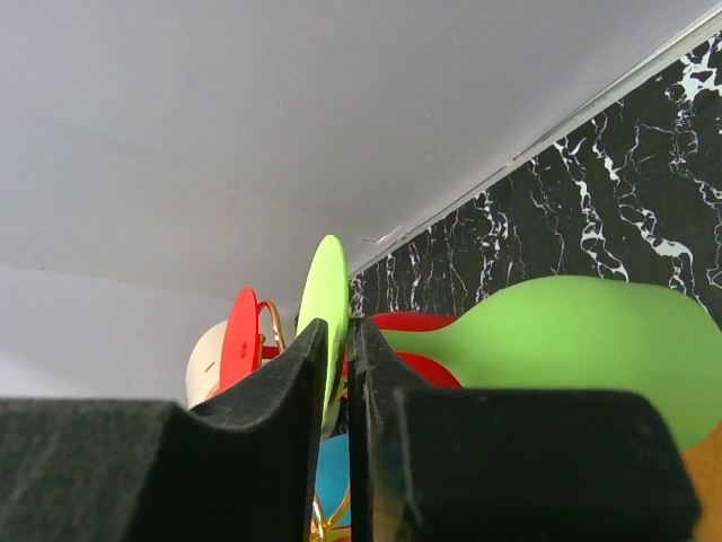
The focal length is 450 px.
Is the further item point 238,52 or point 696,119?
point 238,52

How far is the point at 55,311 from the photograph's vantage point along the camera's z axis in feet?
2.668

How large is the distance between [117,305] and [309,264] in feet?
1.281

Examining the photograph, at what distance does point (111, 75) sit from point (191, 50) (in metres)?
0.099

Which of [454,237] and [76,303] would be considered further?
[76,303]

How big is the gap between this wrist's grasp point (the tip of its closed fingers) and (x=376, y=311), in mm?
622

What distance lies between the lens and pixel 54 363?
78.4 centimetres

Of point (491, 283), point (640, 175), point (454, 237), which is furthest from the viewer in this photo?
point (454, 237)

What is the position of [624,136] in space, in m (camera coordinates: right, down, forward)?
(0.266, -0.141, 0.445)

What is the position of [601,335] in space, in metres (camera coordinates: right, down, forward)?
(0.083, 0.021, 0.152)

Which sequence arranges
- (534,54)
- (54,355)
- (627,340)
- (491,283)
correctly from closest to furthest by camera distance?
(627,340) → (534,54) → (491,283) → (54,355)

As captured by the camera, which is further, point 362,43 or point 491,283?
point 491,283

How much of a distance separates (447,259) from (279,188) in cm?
26.6

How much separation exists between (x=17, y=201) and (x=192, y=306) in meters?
0.381

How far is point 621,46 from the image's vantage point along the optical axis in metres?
0.439

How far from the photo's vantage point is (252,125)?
0.541m

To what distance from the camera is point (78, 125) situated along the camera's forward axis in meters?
0.530

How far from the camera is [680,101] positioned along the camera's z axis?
405mm

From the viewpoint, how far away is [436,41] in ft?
1.445

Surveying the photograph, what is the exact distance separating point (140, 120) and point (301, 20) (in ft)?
0.789

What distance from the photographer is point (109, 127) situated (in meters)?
0.534

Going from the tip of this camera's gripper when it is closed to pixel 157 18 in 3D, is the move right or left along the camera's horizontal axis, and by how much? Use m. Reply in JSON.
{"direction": "left", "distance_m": 0.185}

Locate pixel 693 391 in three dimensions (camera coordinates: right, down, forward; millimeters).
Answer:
(112, 39, 148)

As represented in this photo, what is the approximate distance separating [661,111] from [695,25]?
0.078 metres

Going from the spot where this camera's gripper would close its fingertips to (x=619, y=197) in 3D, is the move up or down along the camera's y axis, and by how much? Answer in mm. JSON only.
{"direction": "up", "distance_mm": 94}

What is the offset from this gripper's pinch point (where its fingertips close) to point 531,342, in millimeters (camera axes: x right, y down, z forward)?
(69, 7, 8)

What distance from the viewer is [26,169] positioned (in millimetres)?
593
